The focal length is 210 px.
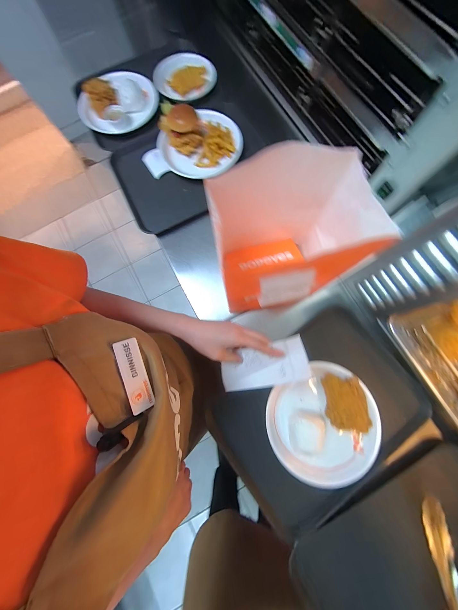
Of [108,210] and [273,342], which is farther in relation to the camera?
[108,210]

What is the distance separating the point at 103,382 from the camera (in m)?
0.201

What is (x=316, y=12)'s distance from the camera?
423 millimetres

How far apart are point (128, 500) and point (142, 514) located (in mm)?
26

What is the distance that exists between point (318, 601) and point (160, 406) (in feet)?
2.099

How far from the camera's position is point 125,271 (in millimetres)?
1466

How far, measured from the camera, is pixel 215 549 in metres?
0.616

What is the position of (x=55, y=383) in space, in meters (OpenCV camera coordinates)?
(-0.140, 0.063, 0.174)

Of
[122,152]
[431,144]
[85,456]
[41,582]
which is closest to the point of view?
[41,582]

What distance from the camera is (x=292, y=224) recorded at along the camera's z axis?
1.372ft

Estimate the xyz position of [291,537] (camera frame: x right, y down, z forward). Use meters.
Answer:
(0.120, 0.446, 0.410)

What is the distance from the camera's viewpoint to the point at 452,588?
279mm

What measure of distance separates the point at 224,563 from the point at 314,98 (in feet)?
4.052

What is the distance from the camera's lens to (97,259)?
148.9cm

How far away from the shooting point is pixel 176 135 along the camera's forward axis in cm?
56.9

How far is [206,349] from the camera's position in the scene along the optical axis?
333 millimetres

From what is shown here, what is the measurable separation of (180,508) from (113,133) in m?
0.899

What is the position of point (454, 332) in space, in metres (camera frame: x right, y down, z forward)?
(0.397, 0.048, 0.376)

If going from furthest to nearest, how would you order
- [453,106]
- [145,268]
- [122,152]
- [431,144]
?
[145,268] → [122,152] → [431,144] → [453,106]

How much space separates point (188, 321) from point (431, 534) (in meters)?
0.458

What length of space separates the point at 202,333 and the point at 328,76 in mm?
637

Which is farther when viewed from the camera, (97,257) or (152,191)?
(97,257)

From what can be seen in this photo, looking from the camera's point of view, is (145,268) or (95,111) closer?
(95,111)
